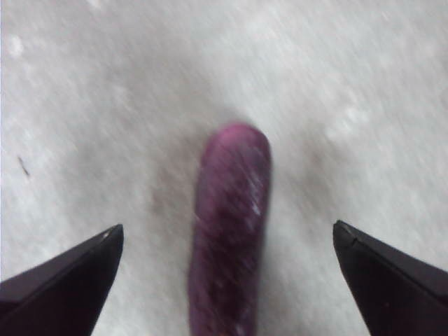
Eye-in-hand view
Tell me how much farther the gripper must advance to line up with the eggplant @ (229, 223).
26mm forward.

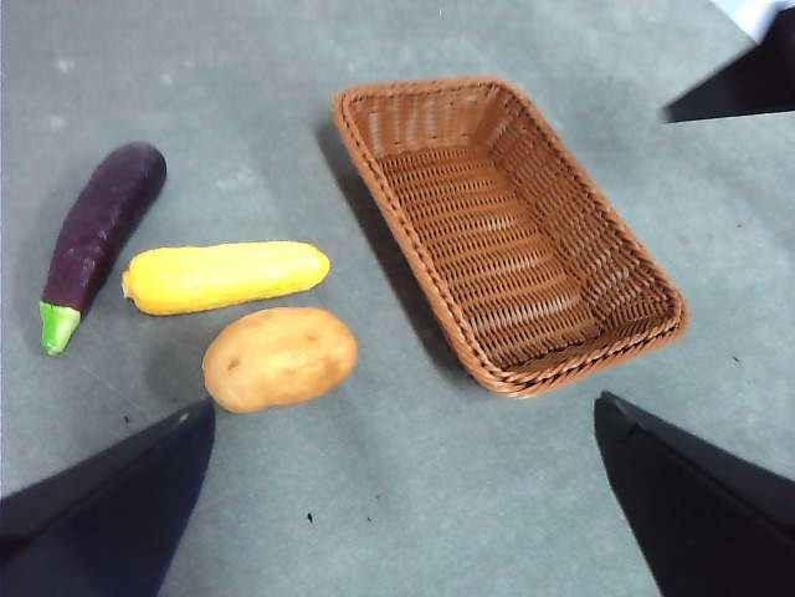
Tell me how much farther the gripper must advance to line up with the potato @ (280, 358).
179mm forward.

